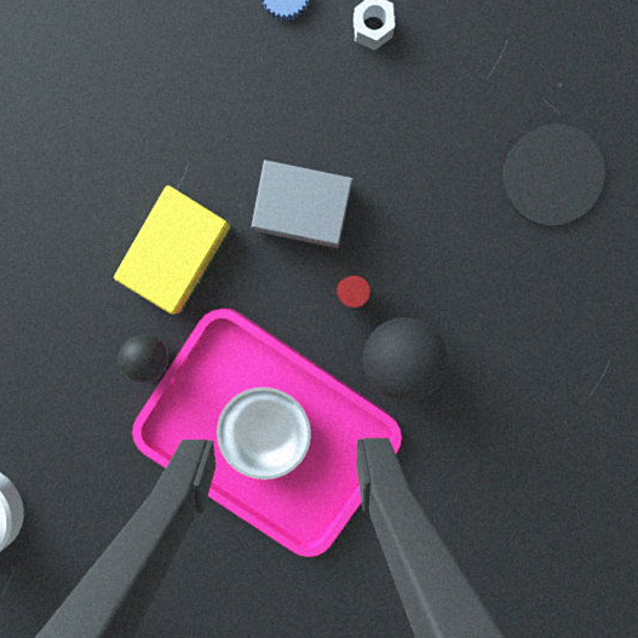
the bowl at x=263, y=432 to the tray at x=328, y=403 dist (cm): 6.7
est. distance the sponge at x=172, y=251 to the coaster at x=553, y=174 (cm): 34.4
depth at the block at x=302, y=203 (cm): 38.8
